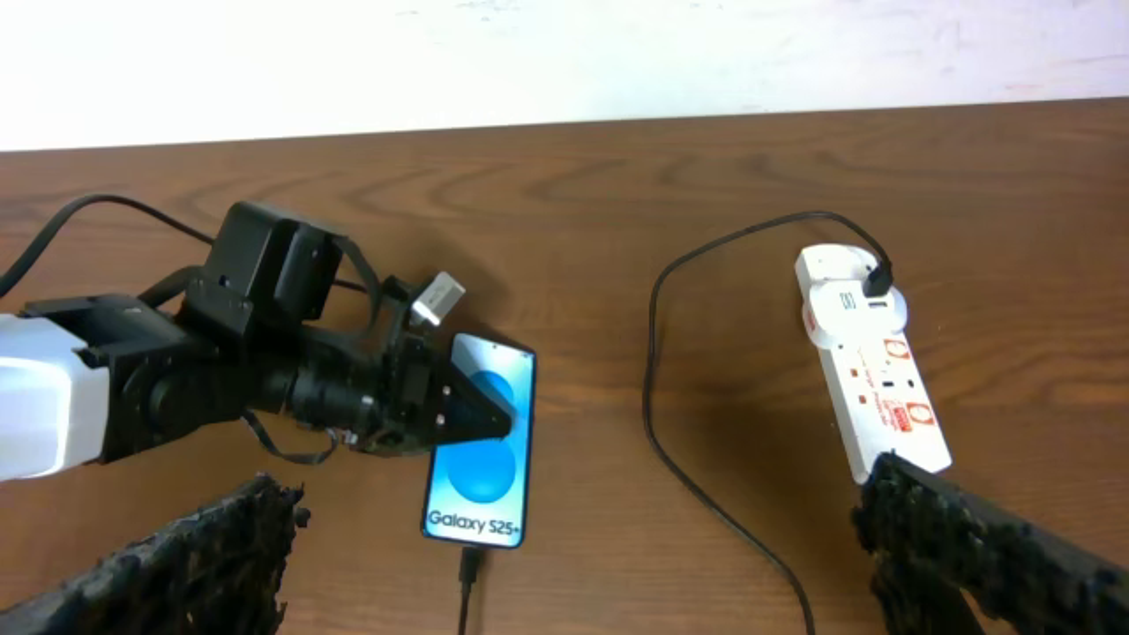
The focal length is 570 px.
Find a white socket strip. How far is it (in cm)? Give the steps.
Pixel: (868, 373)
Endpoints: (825, 373), (911, 347)
Span in the image = √((911 - 825)² + (373 - 347)²) = 90 px
Real span ≈ 6.9 cm
Depth = focal length · real span / span in the image = 570 · 6.9 / 90 = 43.7 cm
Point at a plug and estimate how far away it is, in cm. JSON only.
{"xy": [877, 277], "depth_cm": 42.2}
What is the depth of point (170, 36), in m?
0.55
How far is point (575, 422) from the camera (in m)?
0.46
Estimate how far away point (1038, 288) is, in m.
0.49
